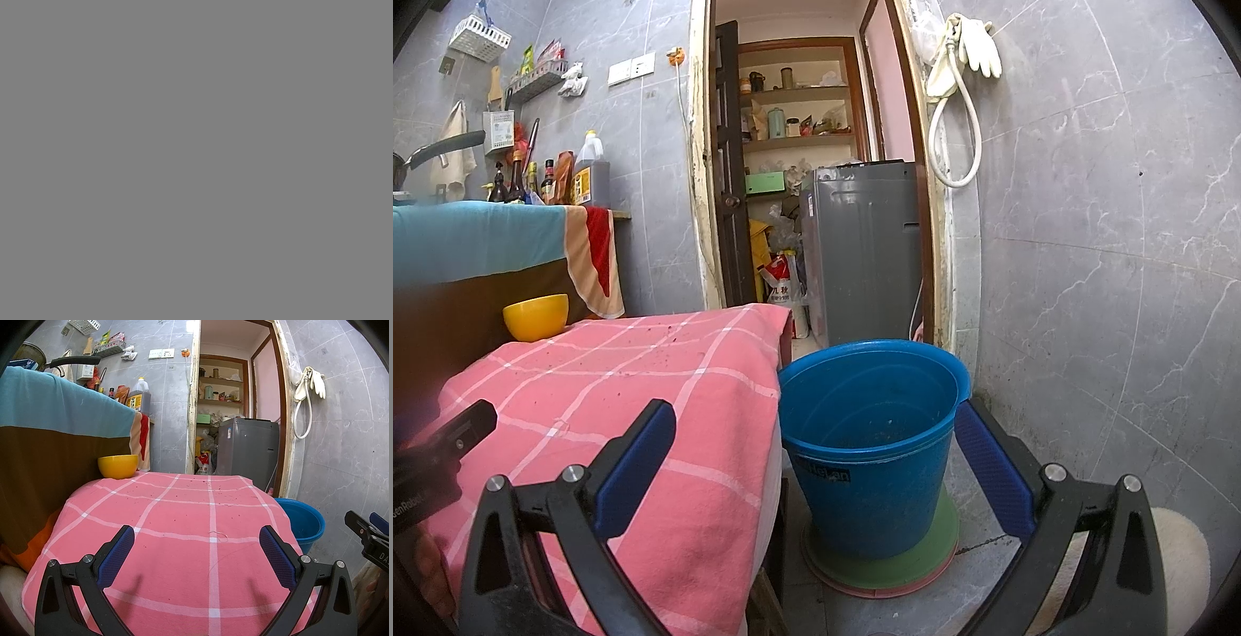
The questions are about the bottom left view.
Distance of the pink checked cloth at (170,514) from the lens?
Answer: 0.226 m, roughly.
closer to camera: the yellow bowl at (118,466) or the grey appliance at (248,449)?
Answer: The yellow bowl is closest.
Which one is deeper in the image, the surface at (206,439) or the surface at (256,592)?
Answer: The farther one is the surface at (206,439).
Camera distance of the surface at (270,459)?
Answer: It's 1.255 m away.
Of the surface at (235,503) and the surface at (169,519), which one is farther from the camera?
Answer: Farther: the surface at (235,503)
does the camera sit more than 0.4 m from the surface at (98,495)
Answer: Nope.
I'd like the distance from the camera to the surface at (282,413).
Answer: It's roughly 0.889 m from the lens.
